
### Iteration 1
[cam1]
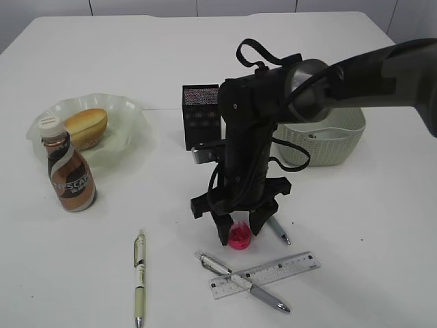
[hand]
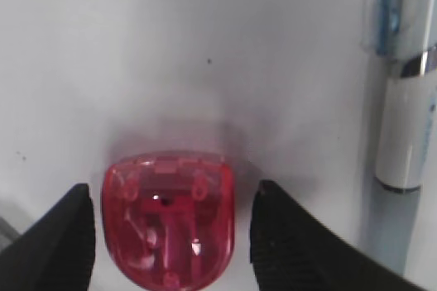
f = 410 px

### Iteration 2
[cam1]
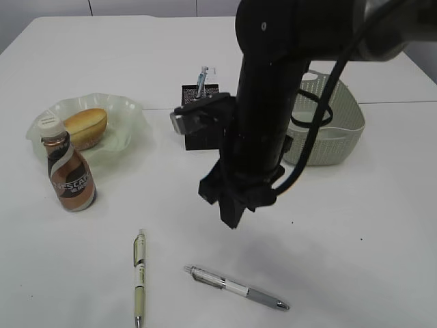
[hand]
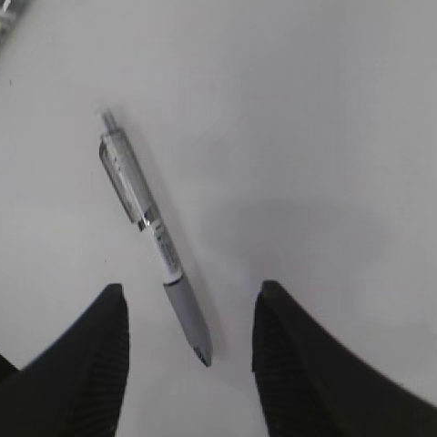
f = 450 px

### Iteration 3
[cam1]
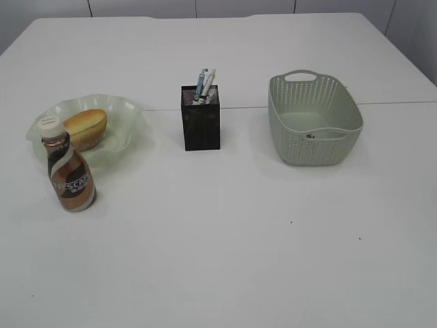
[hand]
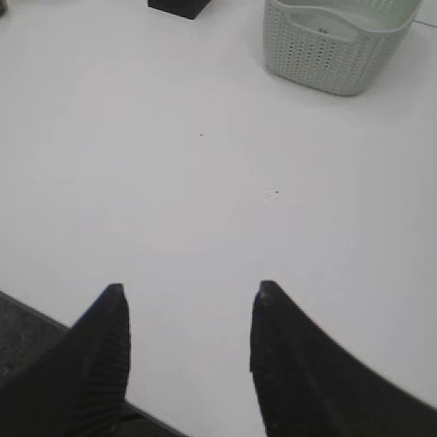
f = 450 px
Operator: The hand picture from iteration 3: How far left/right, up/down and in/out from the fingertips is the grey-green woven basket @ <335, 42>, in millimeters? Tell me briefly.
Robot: It's 154 mm right, 32 mm up and 373 mm forward.
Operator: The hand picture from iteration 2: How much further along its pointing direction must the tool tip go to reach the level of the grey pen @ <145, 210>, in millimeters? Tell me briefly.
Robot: 111 mm in the pointing direction.
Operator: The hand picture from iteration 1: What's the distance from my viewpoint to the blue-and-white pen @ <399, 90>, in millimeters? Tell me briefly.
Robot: Close to 100 mm.
